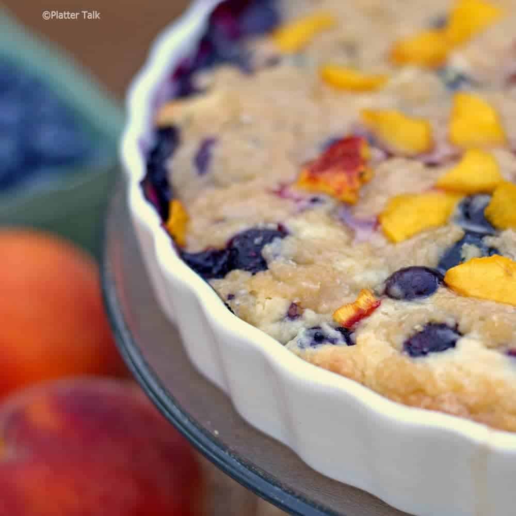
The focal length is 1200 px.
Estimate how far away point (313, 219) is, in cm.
29.7
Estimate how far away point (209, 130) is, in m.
0.334
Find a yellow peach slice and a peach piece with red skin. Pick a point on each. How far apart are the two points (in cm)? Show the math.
Yellow peach slice: pixel (416, 213), depth ≈ 29.1 cm
Peach piece with red skin: pixel (339, 170), depth ≈ 30.6 cm
Gap in the image plane ≈ 2.1 cm
Depth gap = 30.6 - 29.1 = 1.5 cm
Distance = sqrt(gap in the image plane^2 + depth gap^2) = sqrt(2.1^2 + 1.5^2) = 2.6 cm
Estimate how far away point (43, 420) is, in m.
0.376
